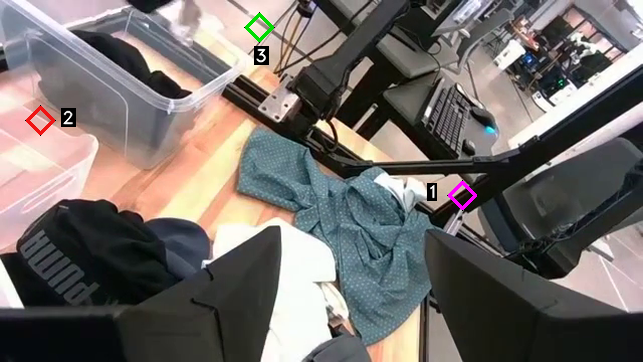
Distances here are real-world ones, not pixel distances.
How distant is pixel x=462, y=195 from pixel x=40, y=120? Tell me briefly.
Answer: Looks like 71.9 cm.
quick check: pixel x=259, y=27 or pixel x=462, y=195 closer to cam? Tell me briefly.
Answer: pixel x=462, y=195
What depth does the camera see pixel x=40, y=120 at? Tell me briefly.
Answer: It's roughly 41.7 cm from the lens.
